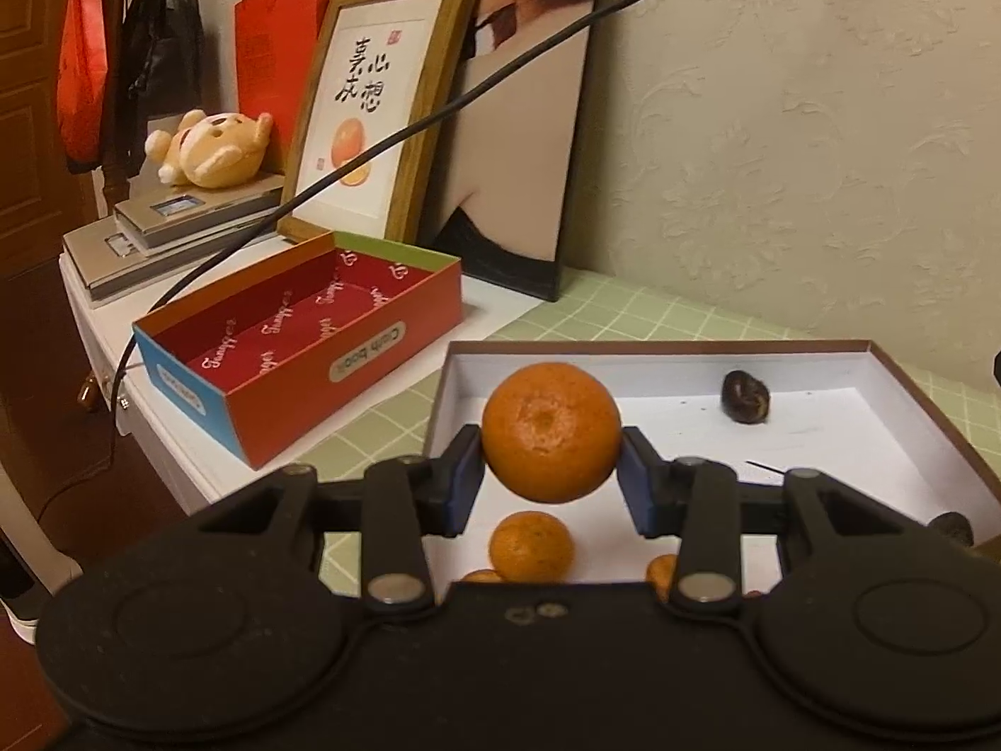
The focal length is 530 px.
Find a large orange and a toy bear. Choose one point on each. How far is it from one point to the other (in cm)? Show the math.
Large orange: at (552, 424), depth ~ 13.6 cm
Toy bear: at (214, 152), depth ~ 61.0 cm
Gap in the image plane ~ 54.9 cm
Depth gap = 61.0 - 13.6 = 47.4 cm
Distance = sqrt(gap in the image plane**2 + depth gap**2) = sqrt(54.9**2 + 47.4**2) = 72.5 cm
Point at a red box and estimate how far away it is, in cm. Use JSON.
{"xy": [281, 18], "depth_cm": 59.4}
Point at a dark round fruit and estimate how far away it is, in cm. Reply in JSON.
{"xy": [745, 398], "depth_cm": 34.0}
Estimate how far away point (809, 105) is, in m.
0.411
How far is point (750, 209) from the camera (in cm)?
48.0
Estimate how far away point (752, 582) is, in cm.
23.1
